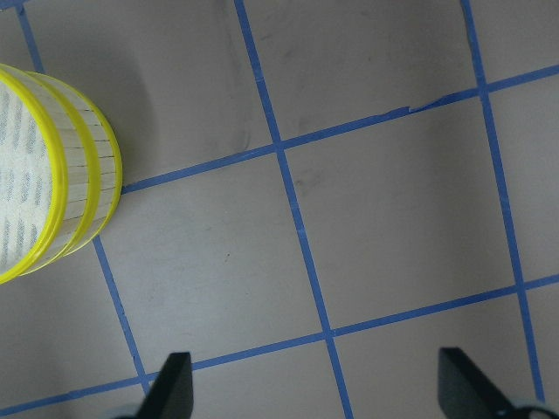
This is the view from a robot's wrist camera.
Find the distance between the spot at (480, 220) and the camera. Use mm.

471

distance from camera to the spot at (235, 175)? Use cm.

47.2

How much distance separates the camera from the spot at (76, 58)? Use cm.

45.7

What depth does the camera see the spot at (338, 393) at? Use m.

0.511

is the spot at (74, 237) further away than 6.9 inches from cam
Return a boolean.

True

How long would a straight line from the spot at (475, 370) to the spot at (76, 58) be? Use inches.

19.5

